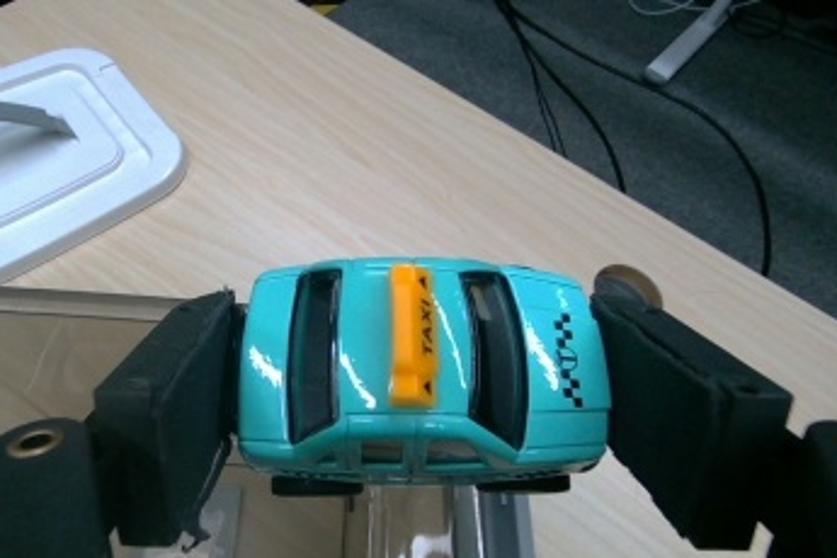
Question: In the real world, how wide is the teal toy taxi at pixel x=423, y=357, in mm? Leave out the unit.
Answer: 35

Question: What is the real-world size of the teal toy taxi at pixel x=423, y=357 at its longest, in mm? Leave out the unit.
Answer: 59

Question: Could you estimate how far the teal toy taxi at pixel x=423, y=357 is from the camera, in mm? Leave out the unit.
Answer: 76

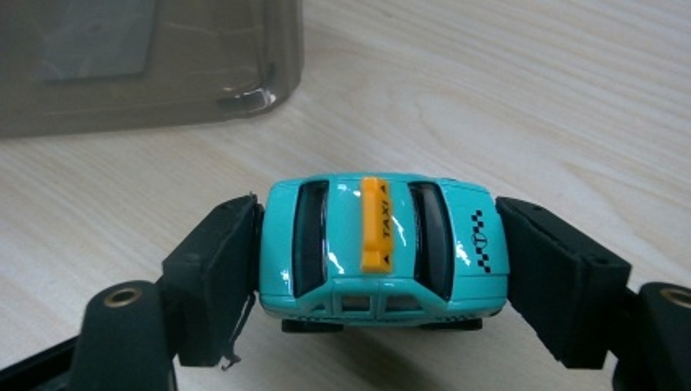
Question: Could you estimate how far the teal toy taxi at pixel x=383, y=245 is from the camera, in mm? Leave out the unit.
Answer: 75

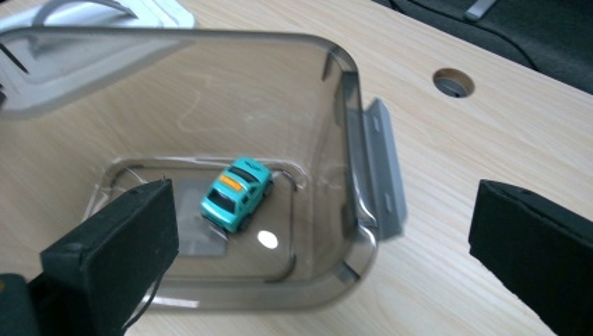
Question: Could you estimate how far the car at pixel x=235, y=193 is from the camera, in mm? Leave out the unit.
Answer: 248

